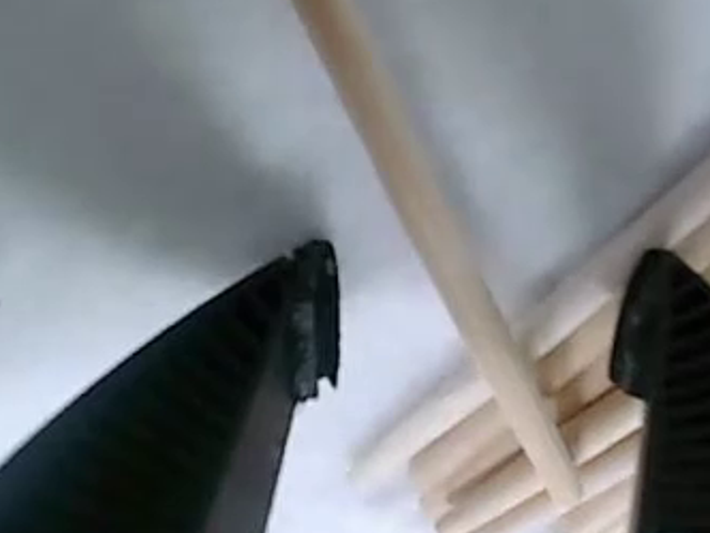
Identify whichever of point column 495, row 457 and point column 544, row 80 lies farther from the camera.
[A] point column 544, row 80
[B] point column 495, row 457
B
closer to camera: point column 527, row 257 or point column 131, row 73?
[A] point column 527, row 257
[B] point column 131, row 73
B
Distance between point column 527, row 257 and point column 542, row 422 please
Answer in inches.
1.1 in.
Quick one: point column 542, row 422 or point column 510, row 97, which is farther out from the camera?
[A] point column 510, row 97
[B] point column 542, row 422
B
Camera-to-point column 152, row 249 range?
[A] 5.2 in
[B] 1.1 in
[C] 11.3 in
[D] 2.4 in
A
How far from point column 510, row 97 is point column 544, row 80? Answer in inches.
0.2 in.
